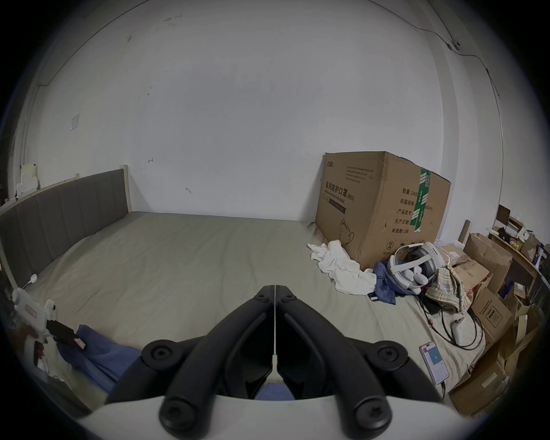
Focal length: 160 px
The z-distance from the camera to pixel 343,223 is 29 in.
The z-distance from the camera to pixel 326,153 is 39 in.
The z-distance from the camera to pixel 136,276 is 17 in.
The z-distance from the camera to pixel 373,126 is 37 in.
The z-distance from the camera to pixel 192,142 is 36 in.
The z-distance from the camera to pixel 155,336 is 10 in.
